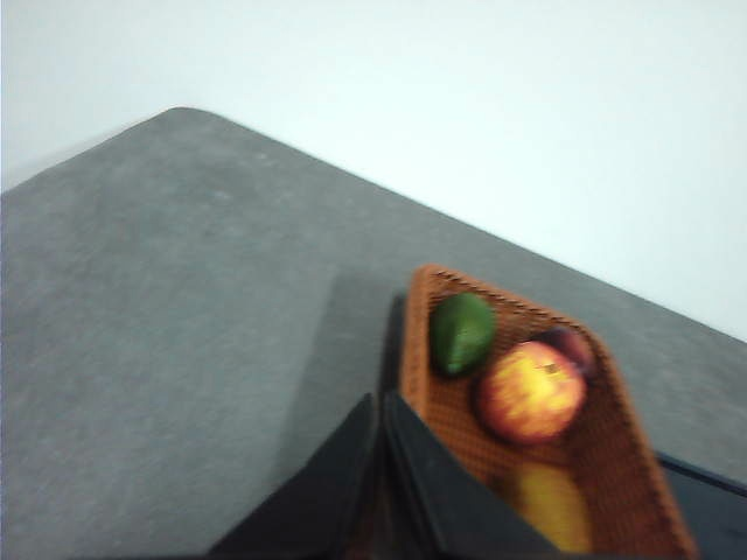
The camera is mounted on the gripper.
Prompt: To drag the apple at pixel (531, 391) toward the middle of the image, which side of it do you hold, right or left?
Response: Left

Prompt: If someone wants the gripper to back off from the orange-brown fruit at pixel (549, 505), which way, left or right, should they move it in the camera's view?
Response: Left

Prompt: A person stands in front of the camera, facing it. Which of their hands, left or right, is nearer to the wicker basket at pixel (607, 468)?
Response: Left

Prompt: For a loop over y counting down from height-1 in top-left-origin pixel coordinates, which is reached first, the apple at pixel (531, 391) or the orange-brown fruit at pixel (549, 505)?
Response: The orange-brown fruit

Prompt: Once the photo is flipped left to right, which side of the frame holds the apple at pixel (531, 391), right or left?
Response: Left

